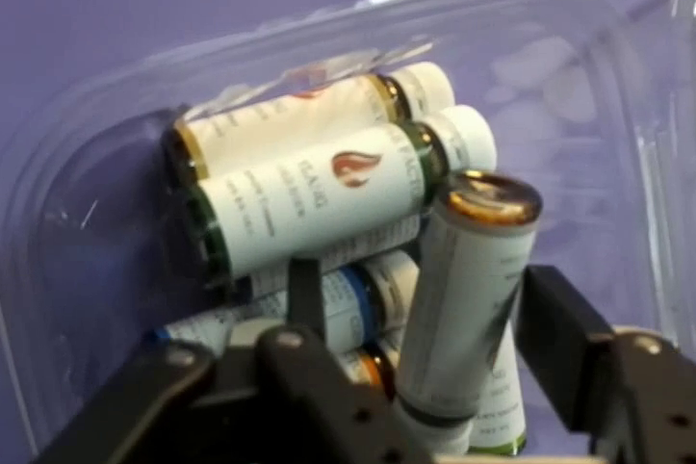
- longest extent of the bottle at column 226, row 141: 7.8 centimetres
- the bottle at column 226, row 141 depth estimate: 17.1 centimetres
